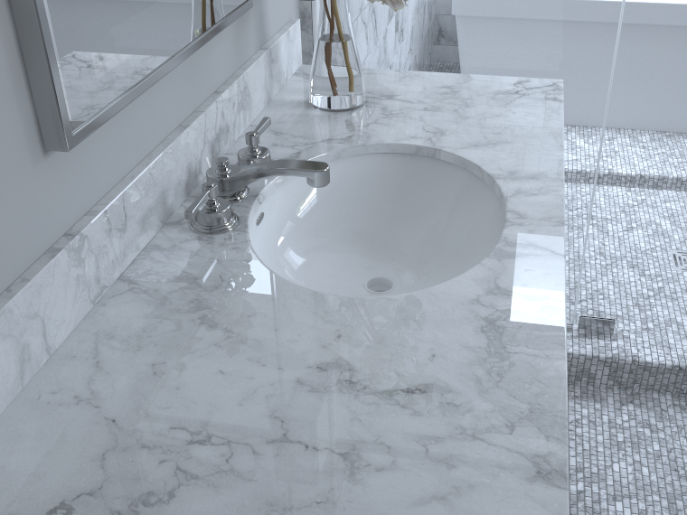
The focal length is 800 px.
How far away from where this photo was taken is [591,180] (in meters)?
4.43

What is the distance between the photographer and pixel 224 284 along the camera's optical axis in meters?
1.12

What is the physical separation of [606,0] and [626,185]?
3.73ft

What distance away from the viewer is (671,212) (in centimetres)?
413

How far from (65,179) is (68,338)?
20 centimetres

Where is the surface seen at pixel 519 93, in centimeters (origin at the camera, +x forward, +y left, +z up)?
(175, -39, 36)

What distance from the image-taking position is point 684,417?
6.93ft

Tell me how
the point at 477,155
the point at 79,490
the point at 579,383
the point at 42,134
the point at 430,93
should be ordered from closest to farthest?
1. the point at 79,490
2. the point at 42,134
3. the point at 477,155
4. the point at 430,93
5. the point at 579,383

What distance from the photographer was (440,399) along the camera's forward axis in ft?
2.97

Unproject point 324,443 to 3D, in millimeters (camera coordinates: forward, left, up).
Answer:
(851, 21, -197)

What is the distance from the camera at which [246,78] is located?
1.57 meters

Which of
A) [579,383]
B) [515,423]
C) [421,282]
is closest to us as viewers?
[515,423]

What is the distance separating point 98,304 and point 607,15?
4.27 metres

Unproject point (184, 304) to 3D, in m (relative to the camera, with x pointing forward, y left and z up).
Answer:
(1.08, 0.21, -0.06)

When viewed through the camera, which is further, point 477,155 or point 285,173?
point 477,155

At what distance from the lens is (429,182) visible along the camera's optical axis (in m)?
1.51

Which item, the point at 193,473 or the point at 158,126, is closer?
the point at 193,473

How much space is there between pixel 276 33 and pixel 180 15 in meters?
0.57

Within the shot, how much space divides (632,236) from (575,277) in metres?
0.39

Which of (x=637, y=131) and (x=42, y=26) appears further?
(x=637, y=131)

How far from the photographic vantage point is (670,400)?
217 cm

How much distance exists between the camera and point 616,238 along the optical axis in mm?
4062

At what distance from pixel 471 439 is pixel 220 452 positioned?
266 mm
